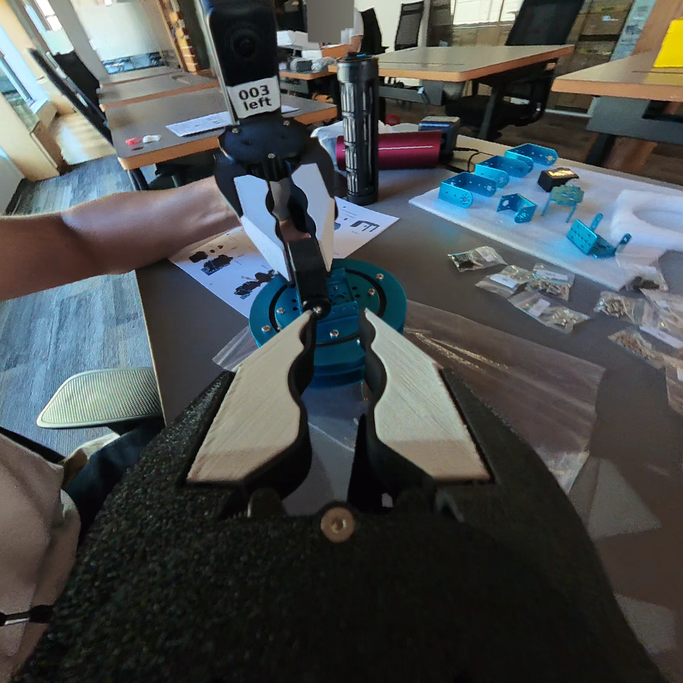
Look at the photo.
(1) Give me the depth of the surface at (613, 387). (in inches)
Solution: 9.1 in
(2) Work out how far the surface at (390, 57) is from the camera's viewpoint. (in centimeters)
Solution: 184.0 cm
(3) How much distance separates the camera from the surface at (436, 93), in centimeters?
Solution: 140.4 cm
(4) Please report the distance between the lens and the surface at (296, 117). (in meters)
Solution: 1.008 m
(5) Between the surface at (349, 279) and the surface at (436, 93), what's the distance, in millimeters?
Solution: 1714 mm
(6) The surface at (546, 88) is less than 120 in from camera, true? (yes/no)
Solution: yes
